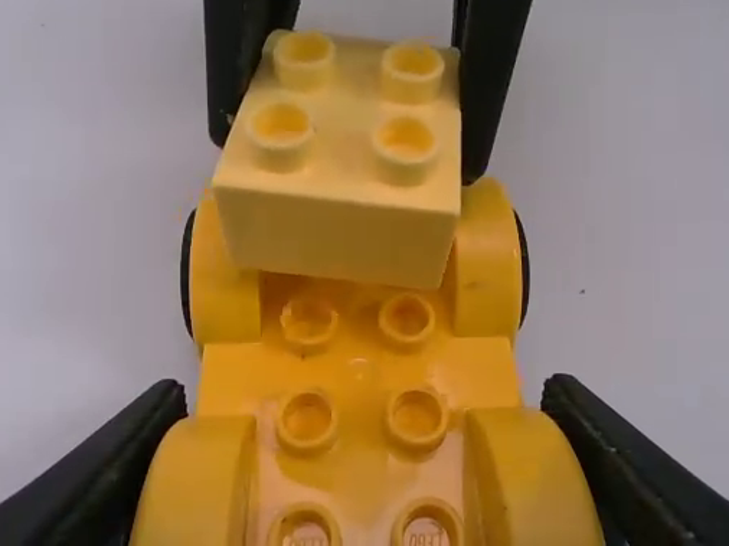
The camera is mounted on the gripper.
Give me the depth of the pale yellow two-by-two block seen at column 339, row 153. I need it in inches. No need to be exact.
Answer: 3 in or so.
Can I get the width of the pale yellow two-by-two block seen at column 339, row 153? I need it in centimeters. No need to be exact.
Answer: 3 cm or so.
